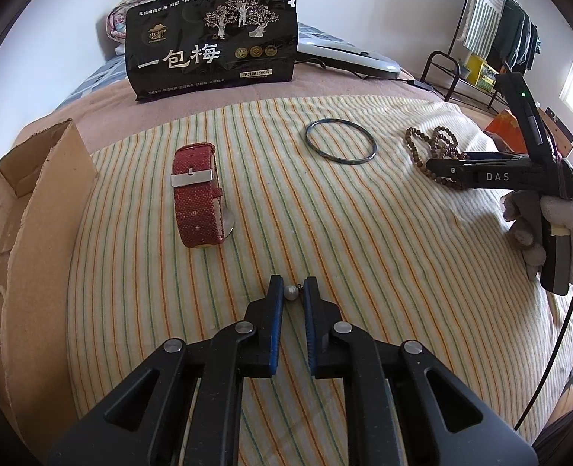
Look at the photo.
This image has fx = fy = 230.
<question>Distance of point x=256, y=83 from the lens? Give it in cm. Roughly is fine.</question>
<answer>Around 27 centimetres.</answer>
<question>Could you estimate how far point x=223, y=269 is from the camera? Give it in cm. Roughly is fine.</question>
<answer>Around 12 centimetres.</answer>
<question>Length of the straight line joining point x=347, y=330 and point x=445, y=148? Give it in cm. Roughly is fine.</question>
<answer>Around 26 centimetres.</answer>
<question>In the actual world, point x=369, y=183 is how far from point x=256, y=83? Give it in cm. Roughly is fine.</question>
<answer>Around 22 centimetres.</answer>
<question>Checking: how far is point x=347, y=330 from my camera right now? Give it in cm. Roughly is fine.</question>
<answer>Around 8 centimetres.</answer>
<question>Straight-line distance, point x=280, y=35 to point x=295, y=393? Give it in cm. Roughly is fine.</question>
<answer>Around 36 centimetres.</answer>
